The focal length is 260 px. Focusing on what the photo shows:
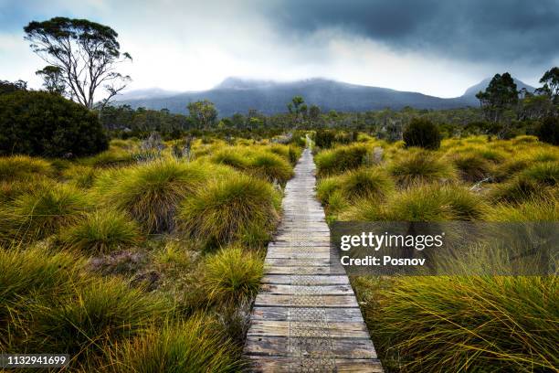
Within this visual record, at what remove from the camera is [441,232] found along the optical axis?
3.59 m

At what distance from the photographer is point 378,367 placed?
2.05 metres

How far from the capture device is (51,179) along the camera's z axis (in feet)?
22.4

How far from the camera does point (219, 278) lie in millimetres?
3059

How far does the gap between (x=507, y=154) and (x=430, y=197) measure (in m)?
9.63

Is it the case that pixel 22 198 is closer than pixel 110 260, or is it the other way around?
pixel 110 260

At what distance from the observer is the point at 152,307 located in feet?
7.86

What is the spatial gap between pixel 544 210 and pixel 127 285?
16.8 feet

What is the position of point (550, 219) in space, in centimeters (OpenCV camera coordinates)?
(323, 40, 305)

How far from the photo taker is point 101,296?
2186mm

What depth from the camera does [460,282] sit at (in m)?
2.21

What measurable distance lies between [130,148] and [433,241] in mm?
14567

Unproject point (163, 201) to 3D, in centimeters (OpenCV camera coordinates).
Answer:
(-228, 30, 500)

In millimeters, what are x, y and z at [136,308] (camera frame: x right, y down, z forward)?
(-1306, 1114, 2332)

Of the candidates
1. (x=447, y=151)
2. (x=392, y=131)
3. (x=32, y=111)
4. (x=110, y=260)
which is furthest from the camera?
(x=392, y=131)

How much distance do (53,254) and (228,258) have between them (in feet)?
7.06

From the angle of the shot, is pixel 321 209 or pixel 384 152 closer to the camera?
pixel 321 209

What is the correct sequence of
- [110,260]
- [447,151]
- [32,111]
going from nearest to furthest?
[110,260] < [32,111] < [447,151]

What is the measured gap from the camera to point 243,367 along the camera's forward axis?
2072 millimetres

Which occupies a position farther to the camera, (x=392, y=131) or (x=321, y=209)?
(x=392, y=131)

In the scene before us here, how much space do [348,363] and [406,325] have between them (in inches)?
24.2

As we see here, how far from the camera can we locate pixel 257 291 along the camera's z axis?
303 centimetres

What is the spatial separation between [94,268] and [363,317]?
3366 mm
